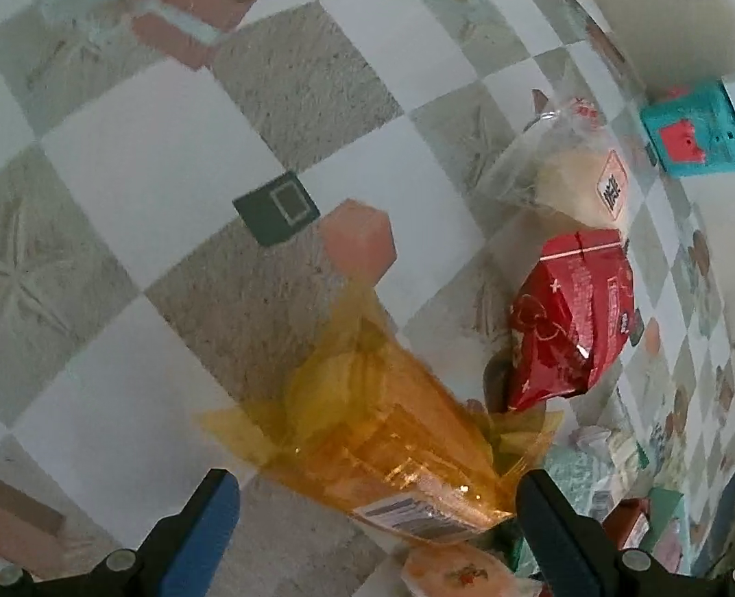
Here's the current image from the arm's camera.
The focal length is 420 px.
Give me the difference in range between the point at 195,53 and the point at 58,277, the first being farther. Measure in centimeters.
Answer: 2.4
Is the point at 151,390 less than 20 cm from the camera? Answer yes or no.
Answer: yes
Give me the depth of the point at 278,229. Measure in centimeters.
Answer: 13.5
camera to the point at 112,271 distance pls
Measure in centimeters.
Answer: 10.9
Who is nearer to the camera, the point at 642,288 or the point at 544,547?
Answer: point at 544,547
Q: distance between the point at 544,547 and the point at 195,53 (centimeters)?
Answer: 18.6
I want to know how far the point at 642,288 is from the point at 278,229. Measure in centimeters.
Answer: 25.4
